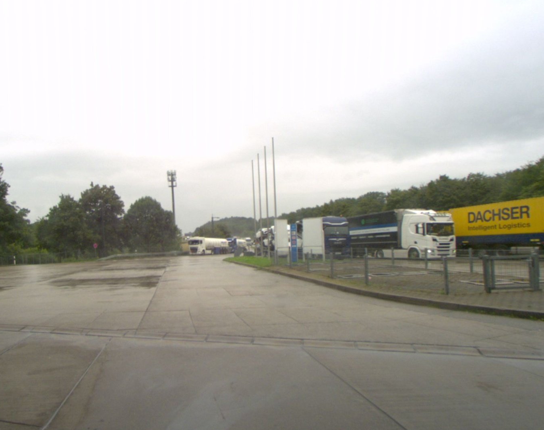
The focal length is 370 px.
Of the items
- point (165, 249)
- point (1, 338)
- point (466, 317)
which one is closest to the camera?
point (1, 338)

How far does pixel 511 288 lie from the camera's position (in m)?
11.6

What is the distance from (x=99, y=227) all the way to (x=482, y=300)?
54.2m

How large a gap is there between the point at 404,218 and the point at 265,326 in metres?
26.9

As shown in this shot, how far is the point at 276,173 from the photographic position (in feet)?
99.4

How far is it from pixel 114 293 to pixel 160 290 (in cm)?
174

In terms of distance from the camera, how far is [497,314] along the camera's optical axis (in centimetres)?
844

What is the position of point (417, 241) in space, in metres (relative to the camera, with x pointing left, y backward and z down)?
(-10.25, -30.79, 2.12)

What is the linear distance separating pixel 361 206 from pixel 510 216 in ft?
142

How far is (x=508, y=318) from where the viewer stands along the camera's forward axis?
8089 millimetres

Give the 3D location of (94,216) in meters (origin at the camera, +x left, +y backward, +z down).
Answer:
(28.36, -53.39, 0.02)

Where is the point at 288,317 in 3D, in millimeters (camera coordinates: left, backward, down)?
(-264, -8454, 2324)

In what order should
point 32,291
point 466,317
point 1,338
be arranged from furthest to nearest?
point 32,291
point 466,317
point 1,338

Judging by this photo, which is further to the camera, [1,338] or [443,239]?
[443,239]

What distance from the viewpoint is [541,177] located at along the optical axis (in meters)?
46.6

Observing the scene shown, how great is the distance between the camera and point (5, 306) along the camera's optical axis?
915 centimetres

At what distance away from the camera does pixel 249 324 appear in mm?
7478

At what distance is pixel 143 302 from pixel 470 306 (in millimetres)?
8109

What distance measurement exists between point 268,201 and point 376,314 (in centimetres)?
2403

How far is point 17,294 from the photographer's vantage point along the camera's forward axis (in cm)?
1205

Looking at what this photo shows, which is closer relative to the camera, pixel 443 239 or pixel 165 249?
pixel 443 239

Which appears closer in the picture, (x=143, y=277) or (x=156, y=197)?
(x=143, y=277)

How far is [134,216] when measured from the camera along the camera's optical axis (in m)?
61.1
